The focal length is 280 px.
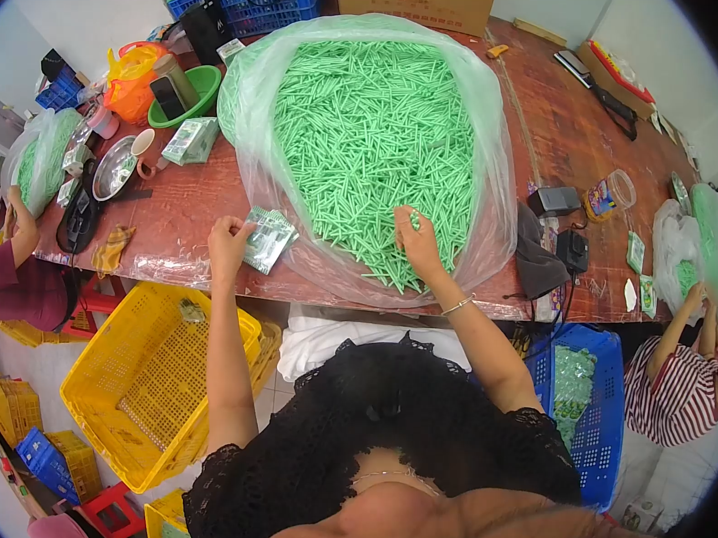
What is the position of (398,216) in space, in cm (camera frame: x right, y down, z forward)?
(6.1, -8.1, 42.0)

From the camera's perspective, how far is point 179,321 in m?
0.876

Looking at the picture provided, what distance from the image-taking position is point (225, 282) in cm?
40.8

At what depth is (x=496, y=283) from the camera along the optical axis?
0.500 metres

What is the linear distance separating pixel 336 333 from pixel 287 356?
0.121 meters

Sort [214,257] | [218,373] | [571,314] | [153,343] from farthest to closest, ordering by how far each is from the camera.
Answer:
[153,343], [571,314], [214,257], [218,373]

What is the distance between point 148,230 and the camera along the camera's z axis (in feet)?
1.744

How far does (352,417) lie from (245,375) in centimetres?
23.1

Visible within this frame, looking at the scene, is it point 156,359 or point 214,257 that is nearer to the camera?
point 214,257

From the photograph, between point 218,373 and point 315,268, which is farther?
point 315,268

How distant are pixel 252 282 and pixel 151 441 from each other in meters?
0.768

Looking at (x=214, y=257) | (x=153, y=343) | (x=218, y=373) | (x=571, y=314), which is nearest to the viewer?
(x=218, y=373)

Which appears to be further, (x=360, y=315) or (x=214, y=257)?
(x=360, y=315)

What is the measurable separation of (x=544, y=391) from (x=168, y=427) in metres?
1.152

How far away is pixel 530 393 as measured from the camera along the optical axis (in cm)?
31.3

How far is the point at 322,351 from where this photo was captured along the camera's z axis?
0.558 metres

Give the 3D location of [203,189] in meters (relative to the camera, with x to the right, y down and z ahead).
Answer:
(-0.354, -0.184, 0.551)

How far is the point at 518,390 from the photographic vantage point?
0.315m

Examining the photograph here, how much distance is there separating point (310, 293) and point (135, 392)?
2.797 ft

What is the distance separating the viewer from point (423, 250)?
1.370 feet

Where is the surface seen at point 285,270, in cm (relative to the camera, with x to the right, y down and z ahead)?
(-13.7, 0.3, 50.5)

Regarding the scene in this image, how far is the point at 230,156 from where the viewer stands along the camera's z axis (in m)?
0.565

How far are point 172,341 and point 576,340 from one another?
1.419 meters
